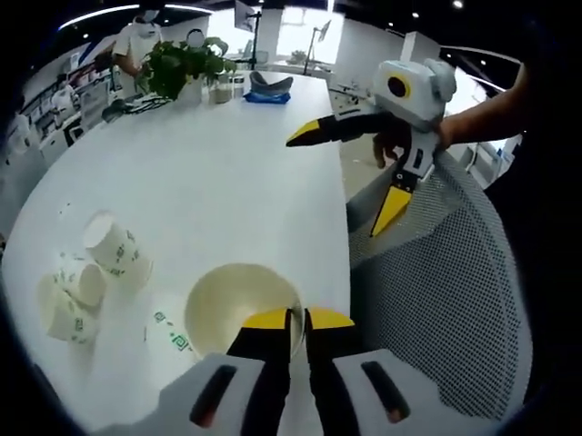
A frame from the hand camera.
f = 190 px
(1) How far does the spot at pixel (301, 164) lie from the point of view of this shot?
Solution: Approximately 37.7 cm
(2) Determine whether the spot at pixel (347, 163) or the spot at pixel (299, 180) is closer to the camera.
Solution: The spot at pixel (299, 180)
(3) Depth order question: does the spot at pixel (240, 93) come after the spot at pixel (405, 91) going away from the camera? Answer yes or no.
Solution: Yes
